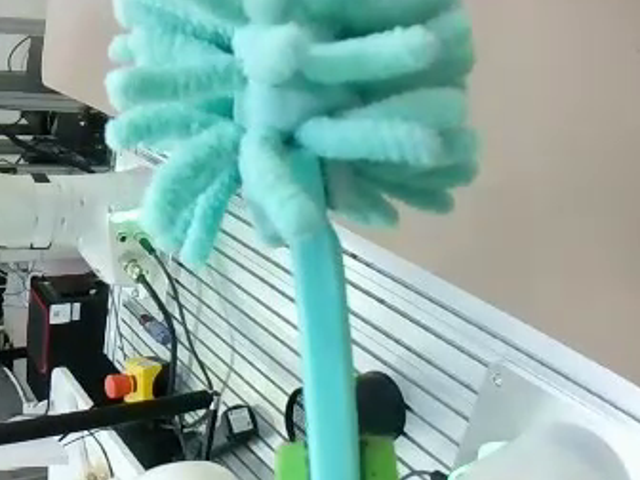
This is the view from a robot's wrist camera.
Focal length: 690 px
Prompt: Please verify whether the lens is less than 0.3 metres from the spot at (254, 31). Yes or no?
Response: yes

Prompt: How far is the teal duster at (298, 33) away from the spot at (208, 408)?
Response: 0.897 metres

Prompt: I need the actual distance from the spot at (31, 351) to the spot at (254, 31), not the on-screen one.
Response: 2.534 metres

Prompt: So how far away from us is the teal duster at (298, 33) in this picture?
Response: 0.107 metres

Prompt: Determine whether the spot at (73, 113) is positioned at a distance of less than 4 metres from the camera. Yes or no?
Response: yes

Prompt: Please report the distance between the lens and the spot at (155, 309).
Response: 1.078 metres

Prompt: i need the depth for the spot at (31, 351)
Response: 2.374 metres

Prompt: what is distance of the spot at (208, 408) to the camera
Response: 0.948 metres

